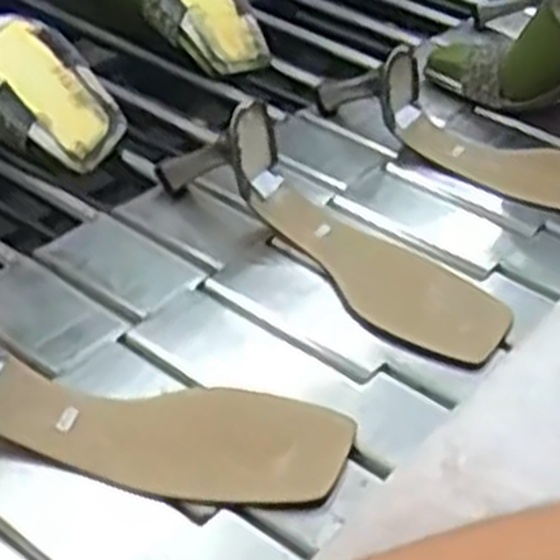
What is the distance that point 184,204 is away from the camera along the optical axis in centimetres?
70.9

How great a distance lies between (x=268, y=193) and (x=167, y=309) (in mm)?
115

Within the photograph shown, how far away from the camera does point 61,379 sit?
22.15 inches

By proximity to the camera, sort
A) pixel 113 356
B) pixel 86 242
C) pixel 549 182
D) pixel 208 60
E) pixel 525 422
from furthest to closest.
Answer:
pixel 208 60
pixel 549 182
pixel 86 242
pixel 113 356
pixel 525 422

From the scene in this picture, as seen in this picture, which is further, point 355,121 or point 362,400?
point 355,121

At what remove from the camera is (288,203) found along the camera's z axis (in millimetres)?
676

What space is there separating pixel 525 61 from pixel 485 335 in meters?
0.297

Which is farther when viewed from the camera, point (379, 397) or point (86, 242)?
point (86, 242)

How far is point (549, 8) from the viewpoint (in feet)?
2.465

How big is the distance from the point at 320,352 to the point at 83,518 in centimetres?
16.6

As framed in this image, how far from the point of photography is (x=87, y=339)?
59.3 centimetres

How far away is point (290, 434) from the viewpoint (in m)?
0.533

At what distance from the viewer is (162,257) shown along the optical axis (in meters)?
0.648

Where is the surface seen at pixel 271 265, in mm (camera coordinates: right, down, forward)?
(-5, -9, 648)

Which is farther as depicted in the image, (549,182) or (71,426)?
(549,182)

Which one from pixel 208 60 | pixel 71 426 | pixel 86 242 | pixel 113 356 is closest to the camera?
pixel 71 426

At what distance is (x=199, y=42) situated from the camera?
2.765 feet

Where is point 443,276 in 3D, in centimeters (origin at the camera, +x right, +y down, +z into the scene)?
(10.1, -0.2, 63.7)

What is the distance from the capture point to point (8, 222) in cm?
106.5

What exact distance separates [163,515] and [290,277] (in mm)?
196

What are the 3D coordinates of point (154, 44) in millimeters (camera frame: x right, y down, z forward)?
(-102, -193, 865)

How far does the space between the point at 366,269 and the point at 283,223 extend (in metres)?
0.064

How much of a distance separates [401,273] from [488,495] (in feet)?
0.733
